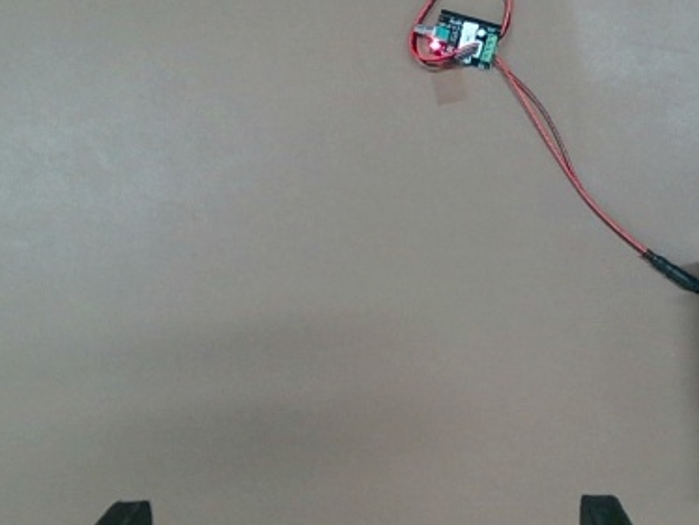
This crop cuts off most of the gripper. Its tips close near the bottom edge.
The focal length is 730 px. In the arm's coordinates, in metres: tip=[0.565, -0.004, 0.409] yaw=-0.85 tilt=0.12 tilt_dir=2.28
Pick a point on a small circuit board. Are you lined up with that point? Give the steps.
Small circuit board: pixel (458, 32)
Spot straight below the gripper: (470, 274)
Gap right in the image ≈ -0.006 m
Gap up in the image ≈ 0.187 m
Image right, in the arm's axes = (cos(yaw), sin(yaw)) = (cos(-0.85), sin(-0.85)) = (0.660, -0.751)
Image up, in the arm's axes = (-sin(yaw), cos(yaw)) = (0.751, 0.660)
Move = gap right × image right + gap up × image up = -0.006 × (0.660, -0.751) + 0.187 × (0.751, 0.660) = (0.136, 0.128) m
Target = tip + move = (0.565, -0.004) + (0.136, 0.128) = (0.701, 0.124) m
Distance to move = √(0.136² + 0.128²) = 0.187 m
Lined up (within 0.02 m)? 0.187 ≥ 0.02, so no
